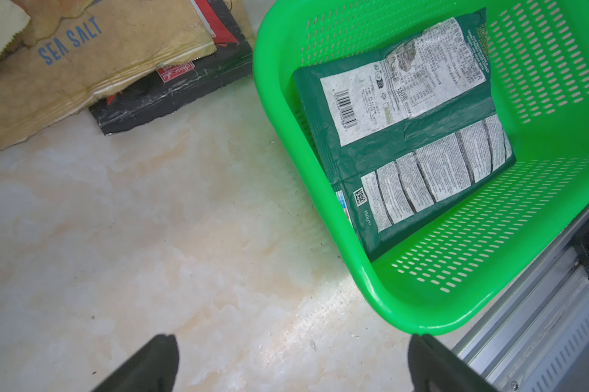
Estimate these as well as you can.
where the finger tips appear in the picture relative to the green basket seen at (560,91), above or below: below
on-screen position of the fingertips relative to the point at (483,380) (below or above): above
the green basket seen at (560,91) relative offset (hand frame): 323 mm right; 61 mm up; 255 mm forward
